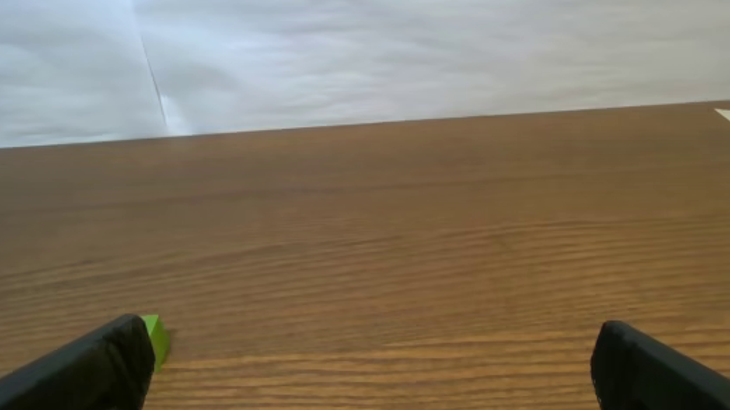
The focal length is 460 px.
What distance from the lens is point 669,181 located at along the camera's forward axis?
1.539ft

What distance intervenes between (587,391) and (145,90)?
584mm

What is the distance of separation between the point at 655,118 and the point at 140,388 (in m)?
0.68

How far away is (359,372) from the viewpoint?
0.29 m

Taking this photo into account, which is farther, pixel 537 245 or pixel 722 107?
pixel 722 107

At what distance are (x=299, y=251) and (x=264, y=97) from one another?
28.2cm

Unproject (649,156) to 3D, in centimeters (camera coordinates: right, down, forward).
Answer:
(32.6, -5.6, 51.7)

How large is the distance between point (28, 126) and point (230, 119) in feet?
0.87

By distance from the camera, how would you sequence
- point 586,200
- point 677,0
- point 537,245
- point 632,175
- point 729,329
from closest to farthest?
point 729,329
point 537,245
point 586,200
point 632,175
point 677,0

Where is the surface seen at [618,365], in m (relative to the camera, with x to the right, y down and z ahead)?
(0.049, 0.031, 0.088)

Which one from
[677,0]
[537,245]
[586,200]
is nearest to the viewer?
[537,245]

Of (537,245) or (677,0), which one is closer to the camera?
(537,245)

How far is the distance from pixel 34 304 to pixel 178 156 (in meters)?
0.25

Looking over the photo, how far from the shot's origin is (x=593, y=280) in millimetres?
353

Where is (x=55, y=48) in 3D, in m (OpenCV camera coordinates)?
(-0.375, -0.190, 0.554)

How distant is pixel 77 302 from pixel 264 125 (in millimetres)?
335

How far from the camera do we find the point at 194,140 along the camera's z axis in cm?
60.4

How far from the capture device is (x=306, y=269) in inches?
14.95

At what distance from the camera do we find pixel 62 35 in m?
0.55

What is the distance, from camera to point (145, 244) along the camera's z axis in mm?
418

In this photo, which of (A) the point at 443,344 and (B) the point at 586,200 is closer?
(A) the point at 443,344

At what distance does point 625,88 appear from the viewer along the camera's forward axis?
621 millimetres

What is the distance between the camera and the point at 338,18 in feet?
1.81
